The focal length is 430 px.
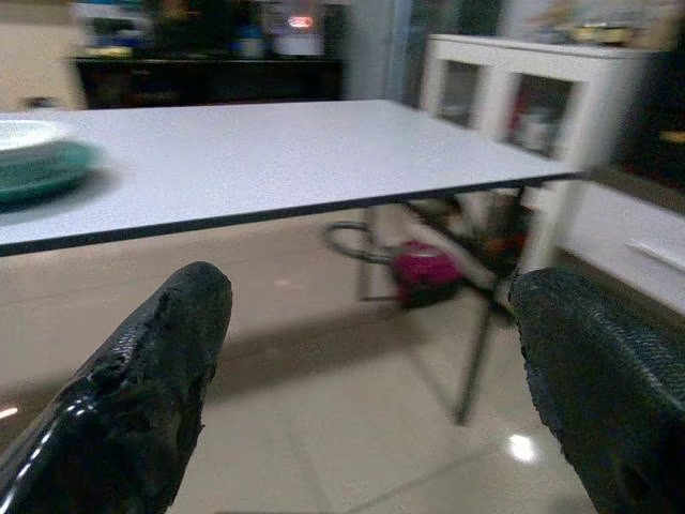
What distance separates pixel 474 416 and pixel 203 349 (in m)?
1.10

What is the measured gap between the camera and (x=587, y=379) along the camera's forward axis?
7.3cm

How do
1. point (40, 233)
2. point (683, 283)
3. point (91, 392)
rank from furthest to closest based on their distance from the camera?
point (683, 283) > point (40, 233) > point (91, 392)

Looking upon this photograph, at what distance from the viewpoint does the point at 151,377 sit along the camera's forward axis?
0.07 metres

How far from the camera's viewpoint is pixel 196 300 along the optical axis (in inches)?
3.16

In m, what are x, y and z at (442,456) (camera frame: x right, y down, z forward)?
(0.221, 0.450, 0.954)

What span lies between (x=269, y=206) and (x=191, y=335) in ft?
1.52

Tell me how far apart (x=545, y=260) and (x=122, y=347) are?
4.267 ft

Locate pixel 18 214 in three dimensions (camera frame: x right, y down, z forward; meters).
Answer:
(-0.355, -0.041, 0.476)

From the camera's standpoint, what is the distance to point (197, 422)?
0.268 ft

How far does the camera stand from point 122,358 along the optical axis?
6.3 cm

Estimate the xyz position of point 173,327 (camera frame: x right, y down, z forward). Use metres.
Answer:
(-0.028, 0.013, 0.073)

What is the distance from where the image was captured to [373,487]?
0.89 m

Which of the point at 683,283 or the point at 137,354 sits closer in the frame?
the point at 137,354

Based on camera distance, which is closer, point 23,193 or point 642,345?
point 642,345

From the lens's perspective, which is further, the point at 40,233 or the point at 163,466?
the point at 40,233

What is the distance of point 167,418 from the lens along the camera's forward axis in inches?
2.66

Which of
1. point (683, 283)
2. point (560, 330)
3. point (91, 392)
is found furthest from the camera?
point (683, 283)

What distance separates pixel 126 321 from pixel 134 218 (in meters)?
0.46

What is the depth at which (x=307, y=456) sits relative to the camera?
0.94 m

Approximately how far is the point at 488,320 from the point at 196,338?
0.89 meters

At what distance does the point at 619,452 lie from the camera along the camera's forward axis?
0.219 ft
